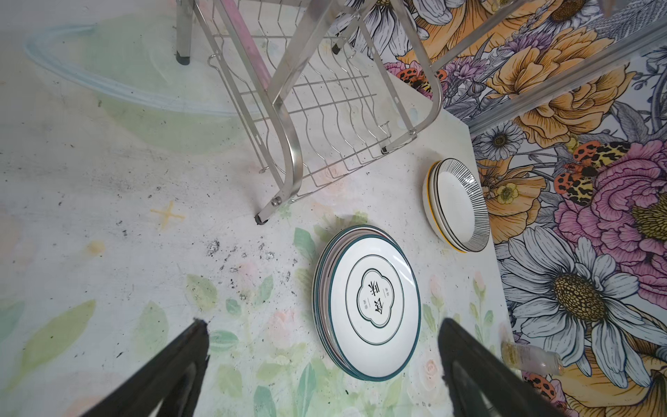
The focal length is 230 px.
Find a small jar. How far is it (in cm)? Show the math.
Pixel: (530, 360)
Endpoints: (529, 371), (535, 346)
Size in the image = sqrt((535 - 529)**2 + (371 - 346)**2) = 26 px
True size ~ 5.3 cm
Distance = focal length * true size / size in the image = 230 * 5.3 / 26 = 46.9 cm
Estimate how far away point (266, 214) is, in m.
0.287
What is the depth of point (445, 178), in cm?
55.9
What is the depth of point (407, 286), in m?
0.395
